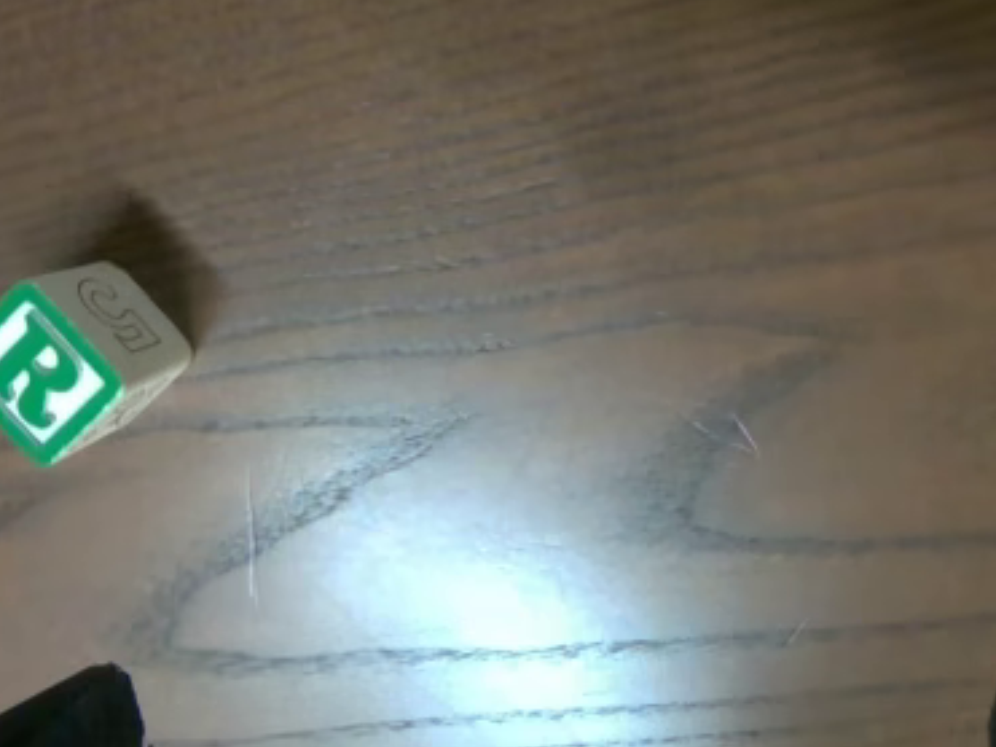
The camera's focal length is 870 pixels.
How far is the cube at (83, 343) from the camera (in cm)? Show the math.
Real span ~ 4.1 cm
Opposite edges: (0, 427), (138, 288)
Apparent span = sqrt((138 - 0)**2 + (427 - 288)**2) = 196 px
Depth = focal length * real span / apparent span = 870 * 4.1 / 196 = 18.2 cm
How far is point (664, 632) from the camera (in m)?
0.21
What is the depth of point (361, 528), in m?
0.21
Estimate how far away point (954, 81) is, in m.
0.17
